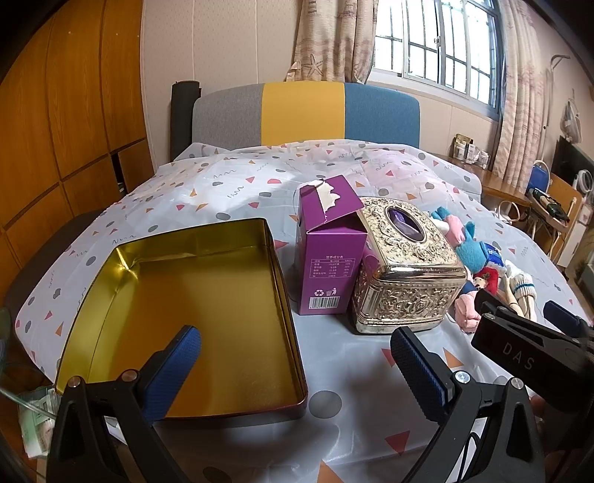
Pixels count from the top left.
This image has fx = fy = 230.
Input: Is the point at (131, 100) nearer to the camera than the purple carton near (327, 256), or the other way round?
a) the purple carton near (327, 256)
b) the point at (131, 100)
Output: a
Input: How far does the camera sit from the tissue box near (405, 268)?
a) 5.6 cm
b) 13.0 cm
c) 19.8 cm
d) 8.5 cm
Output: c
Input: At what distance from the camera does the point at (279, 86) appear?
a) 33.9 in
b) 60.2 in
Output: a
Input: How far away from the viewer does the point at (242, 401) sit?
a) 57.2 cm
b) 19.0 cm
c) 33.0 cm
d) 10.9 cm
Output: b
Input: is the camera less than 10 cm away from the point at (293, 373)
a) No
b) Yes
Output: a
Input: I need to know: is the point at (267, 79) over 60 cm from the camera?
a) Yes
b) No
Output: a
